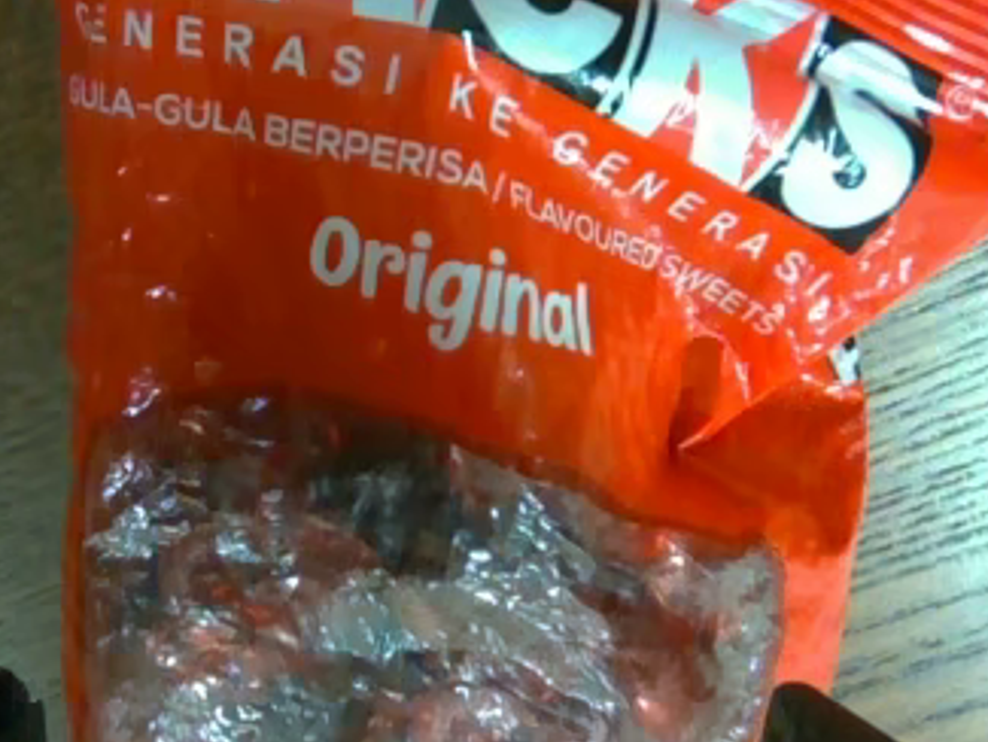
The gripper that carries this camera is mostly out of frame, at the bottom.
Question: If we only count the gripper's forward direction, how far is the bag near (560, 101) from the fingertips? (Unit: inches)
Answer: About 0.7 in along the axis.

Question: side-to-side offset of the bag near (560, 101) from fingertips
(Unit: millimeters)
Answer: Roughly 15 mm to the right for the bag near (560, 101).

